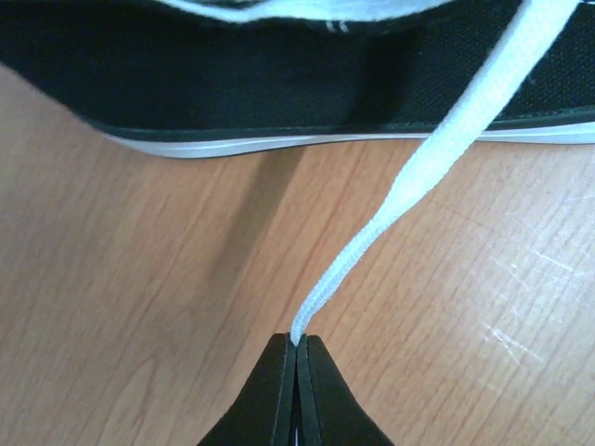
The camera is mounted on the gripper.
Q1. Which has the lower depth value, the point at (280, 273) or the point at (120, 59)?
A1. It's the point at (120, 59).

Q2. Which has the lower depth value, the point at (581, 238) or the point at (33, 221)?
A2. It's the point at (581, 238).

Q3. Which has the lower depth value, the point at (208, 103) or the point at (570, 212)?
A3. It's the point at (208, 103).

